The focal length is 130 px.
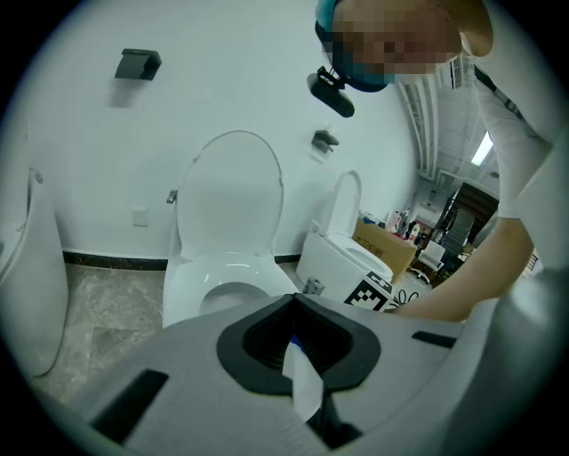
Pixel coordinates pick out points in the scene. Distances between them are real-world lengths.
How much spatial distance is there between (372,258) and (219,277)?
3.121 ft

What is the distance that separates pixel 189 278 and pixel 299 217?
35.02 inches

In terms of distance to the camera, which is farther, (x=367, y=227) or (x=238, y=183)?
(x=367, y=227)

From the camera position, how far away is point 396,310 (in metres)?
0.163

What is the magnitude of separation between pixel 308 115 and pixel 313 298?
3.267 ft

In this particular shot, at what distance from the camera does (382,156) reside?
1356 mm

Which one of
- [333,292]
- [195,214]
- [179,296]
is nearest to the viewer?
[179,296]

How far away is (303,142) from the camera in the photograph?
0.790m

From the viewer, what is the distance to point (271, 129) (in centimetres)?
65.1

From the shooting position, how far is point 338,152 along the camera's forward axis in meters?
0.981

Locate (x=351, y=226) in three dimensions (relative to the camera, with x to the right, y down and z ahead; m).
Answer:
(0.558, -0.014, 1.112)

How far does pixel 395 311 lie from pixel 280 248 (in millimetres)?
990

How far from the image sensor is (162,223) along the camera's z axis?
1.834ft

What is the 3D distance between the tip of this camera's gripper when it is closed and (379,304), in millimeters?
157

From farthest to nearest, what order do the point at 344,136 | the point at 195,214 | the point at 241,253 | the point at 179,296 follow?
the point at 344,136 → the point at 241,253 → the point at 195,214 → the point at 179,296

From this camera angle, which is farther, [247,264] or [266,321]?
[247,264]

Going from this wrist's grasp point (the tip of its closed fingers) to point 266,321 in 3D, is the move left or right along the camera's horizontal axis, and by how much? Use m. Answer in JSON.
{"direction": "left", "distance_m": 0.021}

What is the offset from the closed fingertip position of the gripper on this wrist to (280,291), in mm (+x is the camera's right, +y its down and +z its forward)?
(-30, 141, 280)

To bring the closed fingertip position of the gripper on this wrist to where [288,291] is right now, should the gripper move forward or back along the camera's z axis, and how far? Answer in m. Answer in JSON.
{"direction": "forward", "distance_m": 0.280}

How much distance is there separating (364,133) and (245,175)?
1286 mm

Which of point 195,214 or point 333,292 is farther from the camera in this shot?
point 333,292

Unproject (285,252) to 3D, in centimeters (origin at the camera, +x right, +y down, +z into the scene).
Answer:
(-1.5, 21.4, 117.7)

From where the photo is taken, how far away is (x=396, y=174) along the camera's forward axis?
1.821 meters

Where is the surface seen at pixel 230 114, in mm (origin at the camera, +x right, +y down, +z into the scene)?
(-275, -551, 509)

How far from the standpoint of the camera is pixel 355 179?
992 millimetres

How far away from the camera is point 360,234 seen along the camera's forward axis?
133.2 cm

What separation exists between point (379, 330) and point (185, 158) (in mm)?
789
